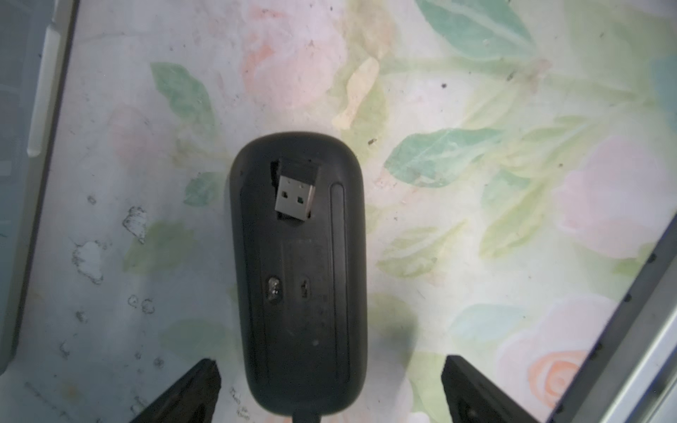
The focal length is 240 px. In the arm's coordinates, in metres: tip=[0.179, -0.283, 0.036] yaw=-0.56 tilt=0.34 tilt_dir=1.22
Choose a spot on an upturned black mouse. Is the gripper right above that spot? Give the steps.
Upturned black mouse: pixel (300, 293)
Where the gripper would land: (331, 359)
Offset right in the picture ≈ -0.012 m
Offset up in the picture ≈ 0.025 m
Picture right, in the arm's axes = (cos(yaw), sin(yaw)) = (cos(-0.56), sin(-0.56)) = (0.847, -0.531)
Picture up, in the arm's axes = (-sin(yaw), cos(yaw)) = (0.531, 0.847)
Move = offset right · picture right + offset up · picture up = -0.012 · (0.847, -0.531) + 0.025 · (0.531, 0.847) = (0.003, 0.028) m
New position = tip + move = (0.179, -0.283) + (0.003, 0.028) = (0.182, -0.255) m
Length of the move = √(0.003² + 0.028²) = 0.028 m
Lined up (within 0.02 m)? 0.028 ≥ 0.02, so no
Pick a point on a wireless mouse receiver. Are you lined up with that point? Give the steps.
Wireless mouse receiver: pixel (294, 197)
Where the gripper would land: (331, 359)
Offset right in the picture ≈ -0.013 m
Offset up in the picture ≈ 0.060 m
Picture right, in the arm's axes = (cos(yaw), sin(yaw)) = (cos(-0.56), sin(-0.56)) = (0.847, -0.531)
Picture up, in the arm's axes = (-sin(yaw), cos(yaw)) = (0.531, 0.847)
Move = offset right · picture right + offset up · picture up = -0.013 · (0.847, -0.531) + 0.060 · (0.531, 0.847) = (0.021, 0.058) m
New position = tip + move = (0.179, -0.283) + (0.021, 0.058) = (0.200, -0.225) m
Length of the move = √(0.021² + 0.058²) = 0.062 m
Lined up (within 0.02 m)? 0.062 ≥ 0.02, so no
